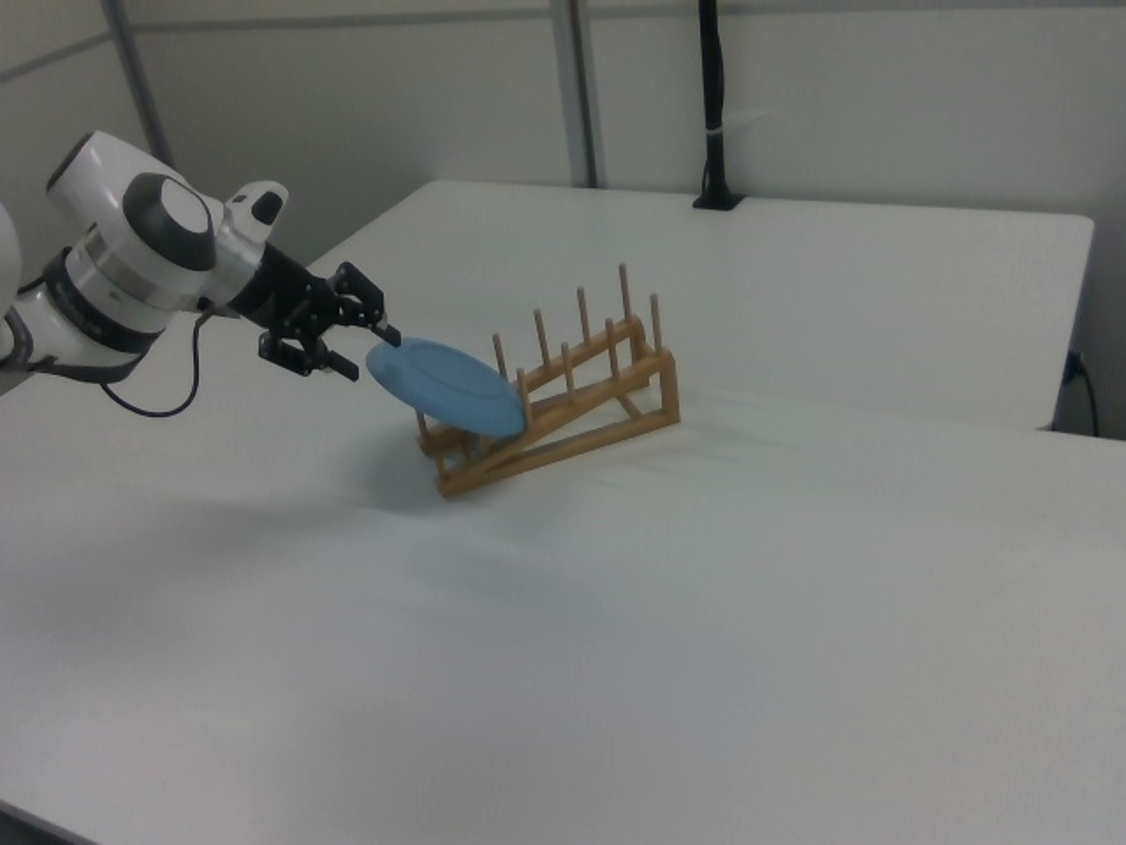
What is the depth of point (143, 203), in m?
0.874
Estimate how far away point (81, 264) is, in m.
0.878
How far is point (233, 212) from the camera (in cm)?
100.6
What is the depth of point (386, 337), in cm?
111.9
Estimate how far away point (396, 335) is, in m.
1.124
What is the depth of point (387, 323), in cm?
111.9
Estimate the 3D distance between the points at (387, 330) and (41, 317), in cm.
34.7
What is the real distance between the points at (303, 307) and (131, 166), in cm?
21.5
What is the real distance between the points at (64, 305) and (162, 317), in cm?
7.7
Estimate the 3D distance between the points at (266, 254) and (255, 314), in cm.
5.9
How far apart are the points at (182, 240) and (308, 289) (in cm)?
19.1
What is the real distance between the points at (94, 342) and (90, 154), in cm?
16.1
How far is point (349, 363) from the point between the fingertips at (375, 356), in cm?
3.3
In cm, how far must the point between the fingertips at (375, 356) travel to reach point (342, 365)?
3.7
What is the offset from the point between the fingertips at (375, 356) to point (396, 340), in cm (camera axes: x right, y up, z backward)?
2.6, 1.5, 2.3
